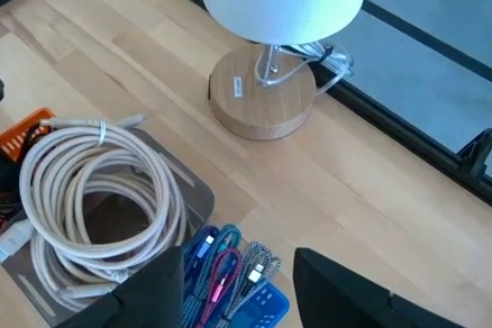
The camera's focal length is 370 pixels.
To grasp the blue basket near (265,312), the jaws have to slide right.
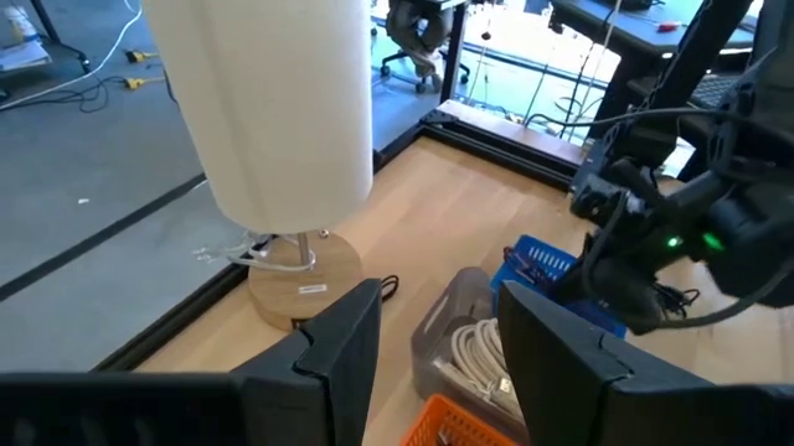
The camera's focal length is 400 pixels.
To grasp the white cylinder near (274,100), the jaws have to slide left.
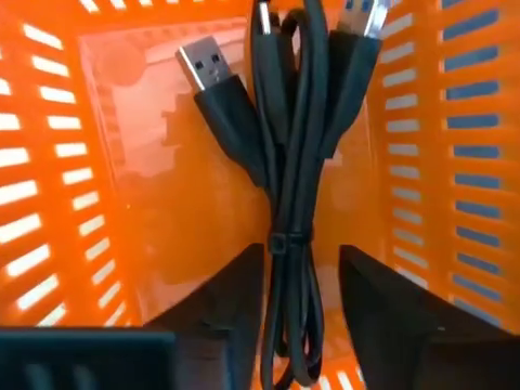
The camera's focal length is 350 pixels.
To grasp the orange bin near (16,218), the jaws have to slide left.
